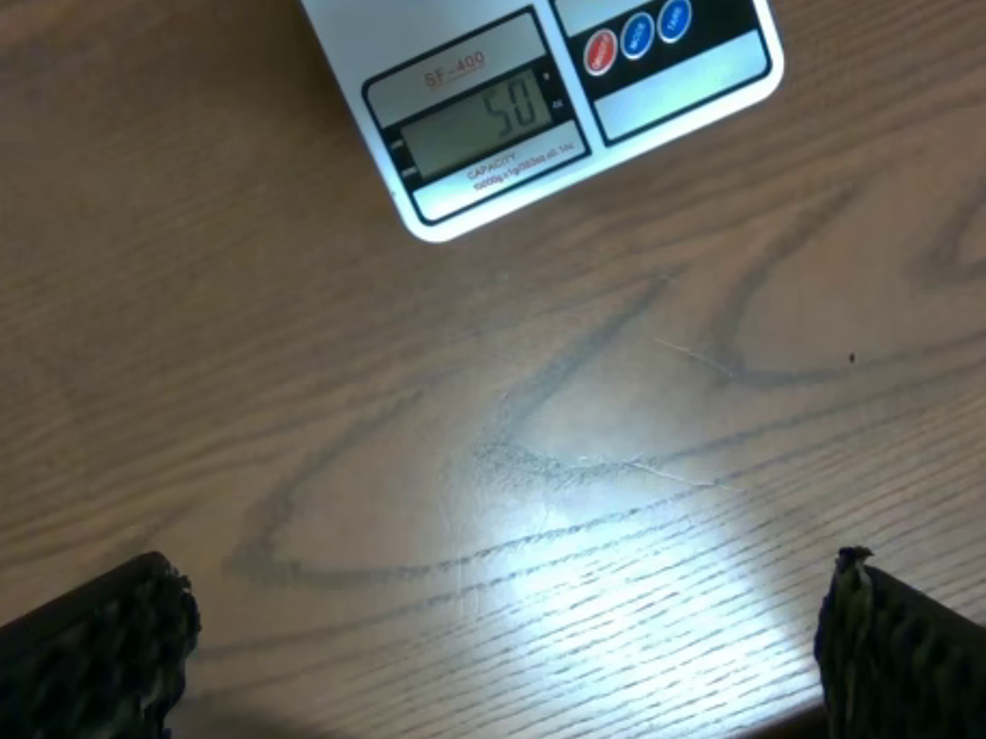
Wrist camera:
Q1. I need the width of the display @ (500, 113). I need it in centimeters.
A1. 2.0 cm

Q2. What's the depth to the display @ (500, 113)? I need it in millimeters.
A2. 251 mm

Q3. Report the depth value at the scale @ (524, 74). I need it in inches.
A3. 9.8 in

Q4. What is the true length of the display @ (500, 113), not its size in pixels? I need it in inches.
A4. 2.0 in

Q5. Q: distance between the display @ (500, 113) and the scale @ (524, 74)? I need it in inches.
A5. 0.6 in

